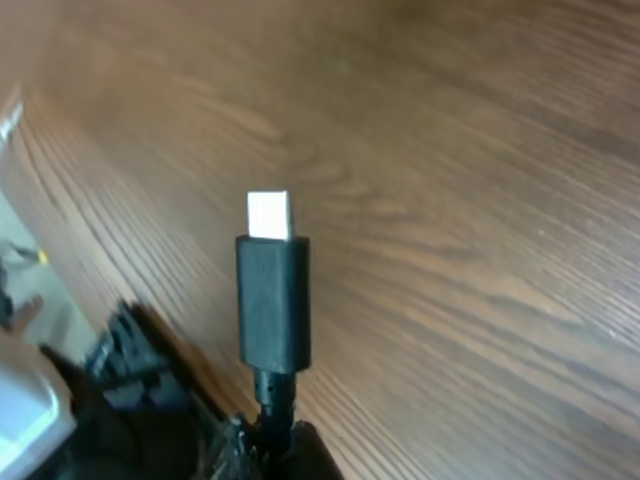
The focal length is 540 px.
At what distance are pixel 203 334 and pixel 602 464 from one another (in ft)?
0.950

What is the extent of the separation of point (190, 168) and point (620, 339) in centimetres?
36.1

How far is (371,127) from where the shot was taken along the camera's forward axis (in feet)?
1.269

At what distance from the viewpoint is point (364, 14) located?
16.18 inches

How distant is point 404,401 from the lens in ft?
1.084

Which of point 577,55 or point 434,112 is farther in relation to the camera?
point 434,112

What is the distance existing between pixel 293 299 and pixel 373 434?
28.1cm

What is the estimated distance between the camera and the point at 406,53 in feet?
1.254

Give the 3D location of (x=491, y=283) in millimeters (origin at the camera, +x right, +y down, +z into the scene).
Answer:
(98, 25, 317)

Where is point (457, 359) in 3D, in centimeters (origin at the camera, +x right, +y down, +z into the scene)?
(8.0, 7.0, 31.8)

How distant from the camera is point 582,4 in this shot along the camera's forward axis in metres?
0.322

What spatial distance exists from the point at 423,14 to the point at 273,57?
0.133 meters

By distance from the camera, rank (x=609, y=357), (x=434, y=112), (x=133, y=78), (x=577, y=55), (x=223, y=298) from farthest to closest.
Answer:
1. (x=133, y=78)
2. (x=223, y=298)
3. (x=434, y=112)
4. (x=577, y=55)
5. (x=609, y=357)

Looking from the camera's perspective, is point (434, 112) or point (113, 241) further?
point (113, 241)

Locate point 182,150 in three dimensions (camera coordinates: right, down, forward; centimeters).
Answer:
(-13.0, -8.4, 50.2)

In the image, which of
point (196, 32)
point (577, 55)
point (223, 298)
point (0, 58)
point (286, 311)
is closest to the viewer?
point (286, 311)

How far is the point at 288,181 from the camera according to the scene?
420 mm

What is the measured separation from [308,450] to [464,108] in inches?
12.15

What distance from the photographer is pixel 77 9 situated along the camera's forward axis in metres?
0.682

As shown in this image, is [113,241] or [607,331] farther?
[113,241]

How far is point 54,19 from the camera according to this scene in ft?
2.279

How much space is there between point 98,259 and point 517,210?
411 mm

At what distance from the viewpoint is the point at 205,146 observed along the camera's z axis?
0.484 meters
